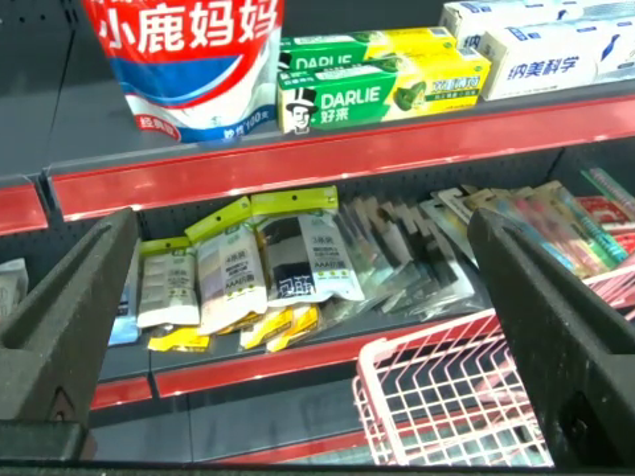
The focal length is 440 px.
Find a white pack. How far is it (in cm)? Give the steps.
Pixel: (167, 296)
Endpoints: (142, 283), (194, 280)
Size in pixels = sqrt((194 - 142)^2 + (283 - 280)^2) = 52 px
True size ≈ 8.2 cm
Depth = focal length * true size / size in pixels = 440 * 8.2 / 52 = 69.4 cm
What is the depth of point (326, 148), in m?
0.365
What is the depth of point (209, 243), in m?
0.740
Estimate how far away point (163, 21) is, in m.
0.296
